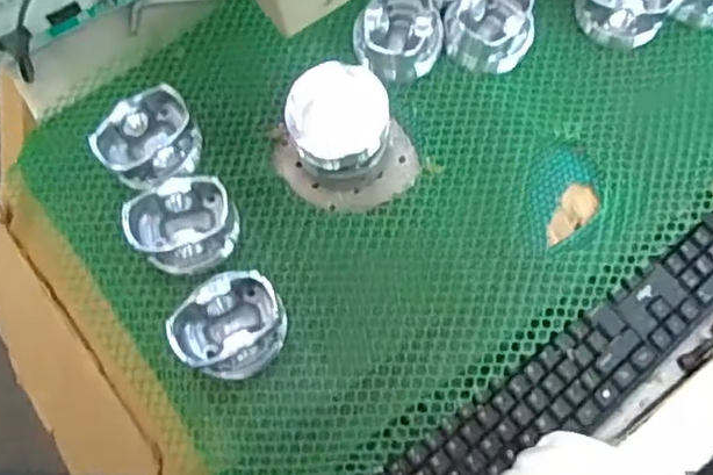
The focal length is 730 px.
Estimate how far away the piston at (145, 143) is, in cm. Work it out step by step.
Endpoints: (94, 157), (190, 114)
Actual size ~ 9.1 cm
Size in pixels = sqrt((190 - 94)**2 + (157 - 114)**2) = 105 px
Depth = focal length * actual size / size in pixels = 730 * 9.1 / 105 = 63.3 cm
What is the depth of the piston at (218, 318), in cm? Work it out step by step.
Endpoints: (164, 324), (288, 324)
Actual size ~ 9.7 cm
Size in pixels = 288 - 164 = 124 px
Depth = focal length * actual size / size in pixels = 730 * 9.7 / 124 = 57.1 cm
